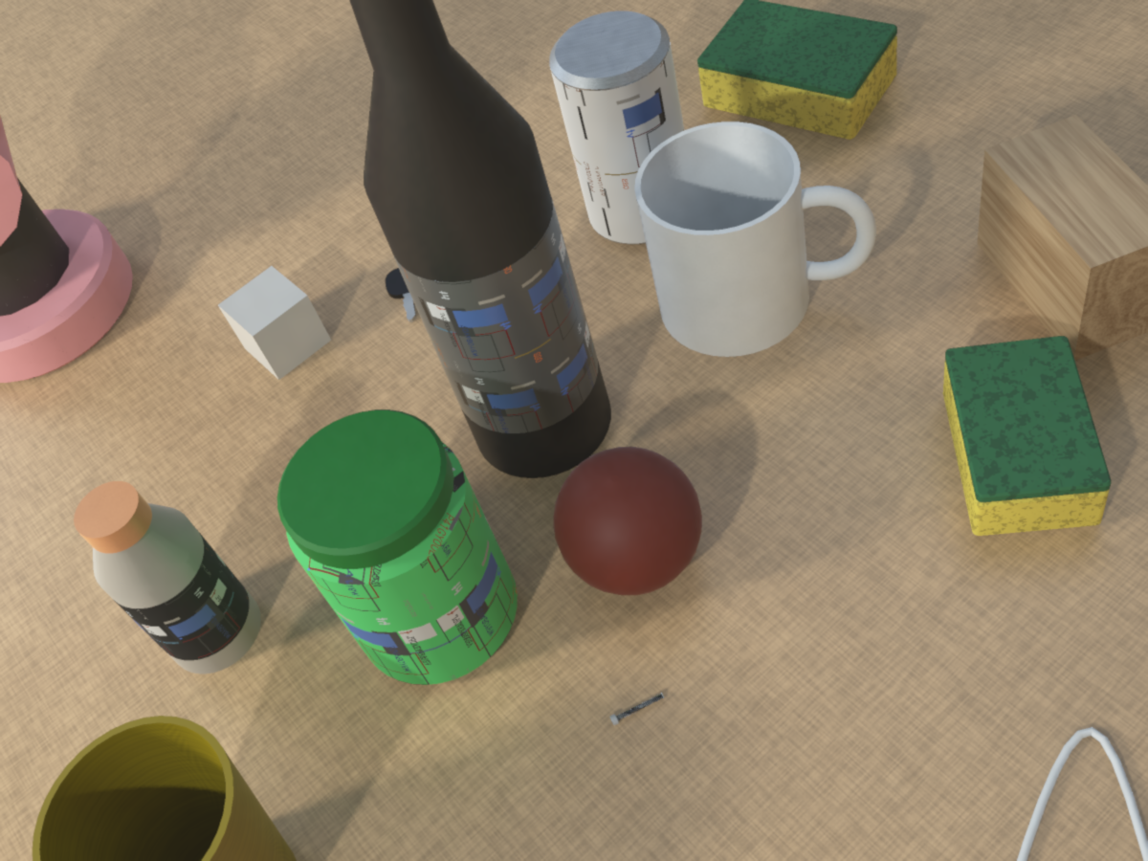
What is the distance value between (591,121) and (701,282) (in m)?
0.11

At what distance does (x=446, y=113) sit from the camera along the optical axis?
48.2 centimetres

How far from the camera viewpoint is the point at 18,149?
3.059 ft

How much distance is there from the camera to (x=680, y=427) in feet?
2.13

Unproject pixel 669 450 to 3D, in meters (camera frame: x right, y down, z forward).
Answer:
(0.050, 0.010, 0.640)

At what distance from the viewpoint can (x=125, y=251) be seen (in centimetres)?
83.2

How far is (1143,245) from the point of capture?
573 mm

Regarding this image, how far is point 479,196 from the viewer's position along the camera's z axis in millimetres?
499

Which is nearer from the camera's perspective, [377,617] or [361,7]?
[361,7]

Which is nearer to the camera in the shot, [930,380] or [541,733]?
[541,733]

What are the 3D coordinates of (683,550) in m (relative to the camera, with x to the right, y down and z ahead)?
(0.050, 0.054, 0.555)

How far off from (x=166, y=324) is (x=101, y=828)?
367 millimetres

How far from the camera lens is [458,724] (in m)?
0.57

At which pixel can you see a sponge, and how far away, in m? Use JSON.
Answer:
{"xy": [799, 67], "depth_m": 0.747}

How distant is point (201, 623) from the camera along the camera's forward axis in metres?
0.58

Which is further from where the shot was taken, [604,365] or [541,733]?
[604,365]

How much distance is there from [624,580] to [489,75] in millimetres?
458

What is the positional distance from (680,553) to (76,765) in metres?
0.27
